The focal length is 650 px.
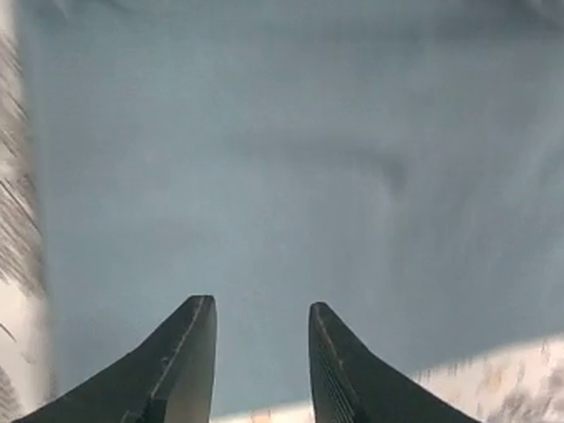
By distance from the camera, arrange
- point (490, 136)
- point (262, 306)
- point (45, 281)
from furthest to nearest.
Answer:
point (490, 136) > point (262, 306) > point (45, 281)

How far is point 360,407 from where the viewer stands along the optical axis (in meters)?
0.084

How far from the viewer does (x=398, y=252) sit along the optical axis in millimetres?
281

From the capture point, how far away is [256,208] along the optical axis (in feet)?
0.794

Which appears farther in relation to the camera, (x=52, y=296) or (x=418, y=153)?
(x=418, y=153)

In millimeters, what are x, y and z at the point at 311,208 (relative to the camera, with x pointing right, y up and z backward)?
(11, 1, -253)

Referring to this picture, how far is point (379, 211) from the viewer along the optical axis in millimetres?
269

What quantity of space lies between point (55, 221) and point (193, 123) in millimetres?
56

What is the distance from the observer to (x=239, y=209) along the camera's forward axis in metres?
0.239

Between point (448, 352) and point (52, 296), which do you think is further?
point (448, 352)

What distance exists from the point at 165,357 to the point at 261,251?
14.6cm

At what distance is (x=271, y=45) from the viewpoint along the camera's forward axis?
0.738 feet

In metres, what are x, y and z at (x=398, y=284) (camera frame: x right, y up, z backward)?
(0.051, -0.032, -0.287)

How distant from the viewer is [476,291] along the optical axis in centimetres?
30.9

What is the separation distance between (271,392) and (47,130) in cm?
14.3

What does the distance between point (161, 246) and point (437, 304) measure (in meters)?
0.137

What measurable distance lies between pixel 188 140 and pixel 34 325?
0.275 feet

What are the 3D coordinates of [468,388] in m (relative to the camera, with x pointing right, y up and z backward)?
(0.094, -0.090, -0.328)

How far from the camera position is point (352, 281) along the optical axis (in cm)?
27.4

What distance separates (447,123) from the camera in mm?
271

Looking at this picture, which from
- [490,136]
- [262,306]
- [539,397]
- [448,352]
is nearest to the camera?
[262,306]

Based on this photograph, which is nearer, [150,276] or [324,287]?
[150,276]

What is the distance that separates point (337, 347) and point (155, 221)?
0.428 ft
